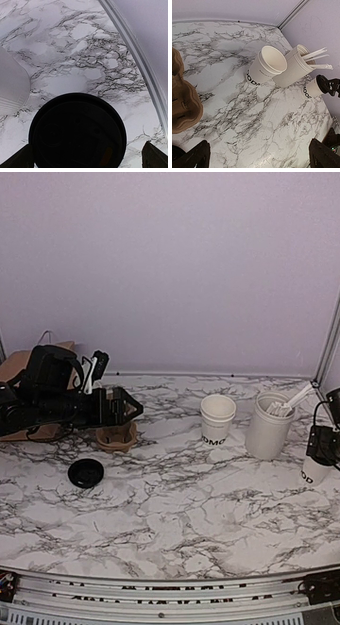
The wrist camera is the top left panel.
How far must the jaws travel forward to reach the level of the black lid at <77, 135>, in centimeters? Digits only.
0.9
